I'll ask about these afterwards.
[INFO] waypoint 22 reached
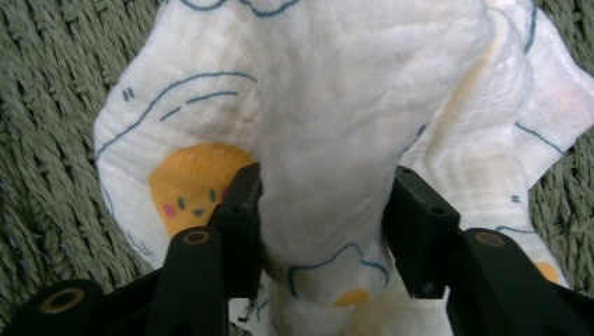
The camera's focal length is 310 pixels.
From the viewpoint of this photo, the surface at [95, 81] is 11.1 cm away.
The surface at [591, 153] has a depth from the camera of 10.7 cm.
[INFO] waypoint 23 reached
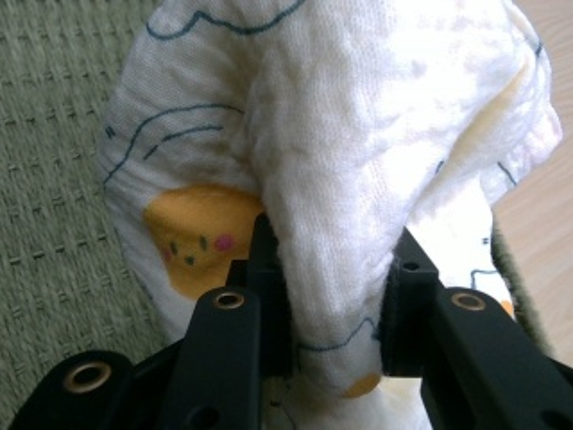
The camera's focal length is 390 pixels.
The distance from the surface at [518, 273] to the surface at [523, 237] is 3.9 cm.
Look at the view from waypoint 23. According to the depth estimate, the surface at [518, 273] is 35.7 cm from the camera.
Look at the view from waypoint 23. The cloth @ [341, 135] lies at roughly 7.2 cm from the camera.
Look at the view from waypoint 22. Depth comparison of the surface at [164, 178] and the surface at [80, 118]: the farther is the surface at [80, 118].
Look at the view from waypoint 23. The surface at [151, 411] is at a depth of 6.4 cm.
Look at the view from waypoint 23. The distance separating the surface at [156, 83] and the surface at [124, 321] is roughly 16.3 cm.
